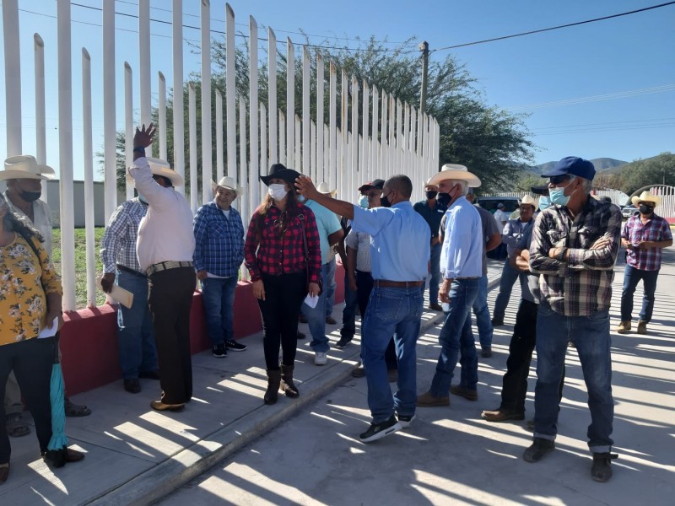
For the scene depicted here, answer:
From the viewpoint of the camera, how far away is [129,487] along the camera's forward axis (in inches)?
119

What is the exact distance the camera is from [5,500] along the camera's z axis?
2883 mm

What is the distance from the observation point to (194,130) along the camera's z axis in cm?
605

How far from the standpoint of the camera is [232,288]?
580 cm

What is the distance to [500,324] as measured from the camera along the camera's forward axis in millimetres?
7562

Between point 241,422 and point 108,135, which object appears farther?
point 108,135

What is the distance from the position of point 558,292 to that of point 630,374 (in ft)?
9.52

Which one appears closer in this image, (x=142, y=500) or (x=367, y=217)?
(x=142, y=500)

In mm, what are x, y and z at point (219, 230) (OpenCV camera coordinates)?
(-1253, -238, 5492)

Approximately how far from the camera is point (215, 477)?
132 inches

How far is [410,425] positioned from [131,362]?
100 inches

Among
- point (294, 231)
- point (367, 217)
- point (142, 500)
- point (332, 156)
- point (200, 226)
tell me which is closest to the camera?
point (142, 500)

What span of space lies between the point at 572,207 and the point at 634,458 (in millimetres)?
1850

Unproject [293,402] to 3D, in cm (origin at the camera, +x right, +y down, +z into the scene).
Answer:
(-38, 128, 441)

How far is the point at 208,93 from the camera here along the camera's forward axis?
599cm

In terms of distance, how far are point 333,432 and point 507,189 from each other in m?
23.5

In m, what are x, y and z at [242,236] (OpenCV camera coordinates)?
(-1.07, -0.19, 5.82)

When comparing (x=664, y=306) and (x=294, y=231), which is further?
(x=664, y=306)

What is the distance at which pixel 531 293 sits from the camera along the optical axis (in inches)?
154

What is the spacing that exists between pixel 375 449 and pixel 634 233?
544 cm

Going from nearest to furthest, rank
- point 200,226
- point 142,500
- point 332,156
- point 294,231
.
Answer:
point 142,500 < point 294,231 < point 200,226 < point 332,156

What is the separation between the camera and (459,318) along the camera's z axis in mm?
4367

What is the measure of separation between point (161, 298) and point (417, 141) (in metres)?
9.96
